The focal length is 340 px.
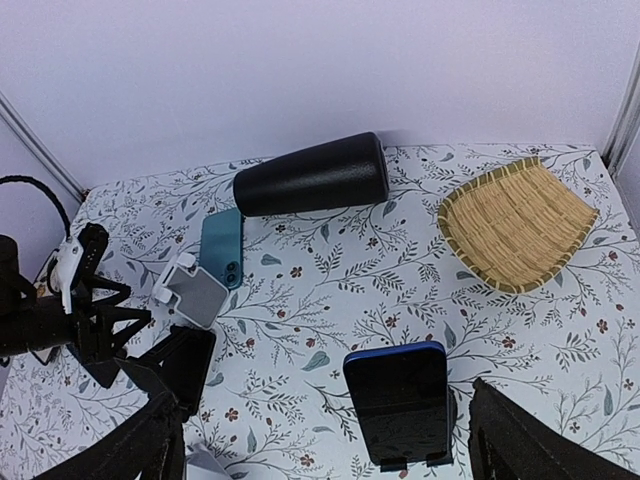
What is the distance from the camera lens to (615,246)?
34.3cm

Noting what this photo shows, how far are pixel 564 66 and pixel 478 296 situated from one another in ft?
1.141

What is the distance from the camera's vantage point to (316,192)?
0.444m

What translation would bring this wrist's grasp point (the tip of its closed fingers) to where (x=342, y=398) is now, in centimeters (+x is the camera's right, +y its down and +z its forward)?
(2.2, 12.1, 24.7)

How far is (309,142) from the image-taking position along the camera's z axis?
1.837 ft

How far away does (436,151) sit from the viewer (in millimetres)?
512

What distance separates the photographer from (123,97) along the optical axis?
507 millimetres

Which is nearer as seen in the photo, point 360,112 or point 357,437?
point 357,437

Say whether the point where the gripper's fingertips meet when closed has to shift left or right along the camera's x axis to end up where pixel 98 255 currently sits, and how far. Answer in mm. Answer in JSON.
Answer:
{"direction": "left", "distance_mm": 231}

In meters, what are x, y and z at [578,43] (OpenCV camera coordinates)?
(0.348, -0.263, 0.317)

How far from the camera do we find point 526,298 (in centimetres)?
34.7

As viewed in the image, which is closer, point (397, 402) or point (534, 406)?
point (397, 402)

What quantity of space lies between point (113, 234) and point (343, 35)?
1.823 feet

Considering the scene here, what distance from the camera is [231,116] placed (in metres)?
0.531

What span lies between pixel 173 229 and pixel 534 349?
0.568 metres

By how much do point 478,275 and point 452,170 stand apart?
20.0 cm

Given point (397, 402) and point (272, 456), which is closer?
point (397, 402)

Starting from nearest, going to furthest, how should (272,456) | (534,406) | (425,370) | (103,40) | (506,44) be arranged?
(425,370)
(534,406)
(272,456)
(506,44)
(103,40)

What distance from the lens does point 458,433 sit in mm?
288

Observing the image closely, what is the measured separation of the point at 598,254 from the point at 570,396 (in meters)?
0.193

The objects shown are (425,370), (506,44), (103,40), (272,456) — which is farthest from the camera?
(103,40)

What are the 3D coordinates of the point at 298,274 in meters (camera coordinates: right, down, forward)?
(-0.030, 0.048, 0.445)

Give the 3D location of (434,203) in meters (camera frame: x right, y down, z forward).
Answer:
(0.157, -0.048, 0.456)

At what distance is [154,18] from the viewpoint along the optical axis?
38.3cm

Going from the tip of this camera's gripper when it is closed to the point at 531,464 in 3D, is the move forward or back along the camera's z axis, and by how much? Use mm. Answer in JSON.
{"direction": "back", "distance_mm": 36}

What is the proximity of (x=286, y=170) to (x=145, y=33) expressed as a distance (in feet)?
1.025

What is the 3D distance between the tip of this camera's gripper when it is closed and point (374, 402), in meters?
0.155
